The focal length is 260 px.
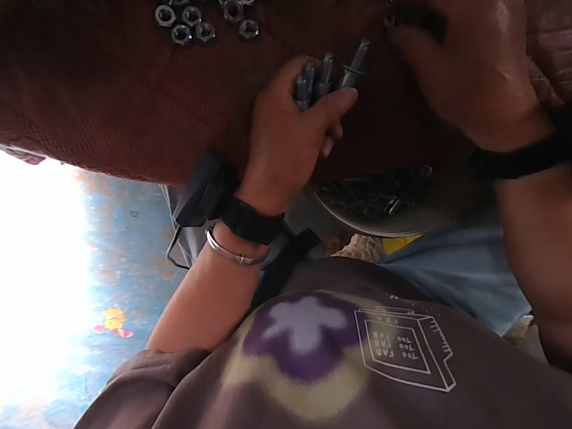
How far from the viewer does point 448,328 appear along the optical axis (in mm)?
200

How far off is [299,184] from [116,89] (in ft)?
0.593

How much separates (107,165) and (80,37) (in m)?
0.107

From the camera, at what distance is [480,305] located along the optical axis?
1.055 feet

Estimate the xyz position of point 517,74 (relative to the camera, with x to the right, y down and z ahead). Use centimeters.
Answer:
(15.2, -9.1, 16.9)

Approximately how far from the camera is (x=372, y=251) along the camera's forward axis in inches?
19.29

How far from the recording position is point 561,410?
0.147m

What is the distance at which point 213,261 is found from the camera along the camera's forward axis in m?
0.222

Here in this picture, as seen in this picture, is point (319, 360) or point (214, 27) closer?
point (319, 360)

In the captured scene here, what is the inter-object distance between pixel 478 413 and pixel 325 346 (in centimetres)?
9.4

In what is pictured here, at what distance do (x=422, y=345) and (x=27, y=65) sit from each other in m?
0.381

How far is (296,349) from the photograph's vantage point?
0.185m

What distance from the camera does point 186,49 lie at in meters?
0.219

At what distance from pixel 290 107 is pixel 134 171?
0.555ft

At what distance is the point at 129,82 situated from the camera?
225 mm

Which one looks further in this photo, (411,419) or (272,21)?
(272,21)

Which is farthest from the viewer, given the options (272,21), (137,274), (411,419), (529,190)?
(137,274)

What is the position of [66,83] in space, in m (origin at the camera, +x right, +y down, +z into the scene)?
(-0.186, -0.110, 0.218)

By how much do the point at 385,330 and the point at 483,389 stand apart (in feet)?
0.208

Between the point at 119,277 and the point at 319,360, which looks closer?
the point at 319,360

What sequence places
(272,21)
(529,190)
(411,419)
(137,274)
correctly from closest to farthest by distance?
(411,419) < (529,190) < (272,21) < (137,274)

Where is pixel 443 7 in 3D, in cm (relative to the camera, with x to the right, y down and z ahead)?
(10.5, -13.8, 17.2)

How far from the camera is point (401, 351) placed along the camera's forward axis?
182mm
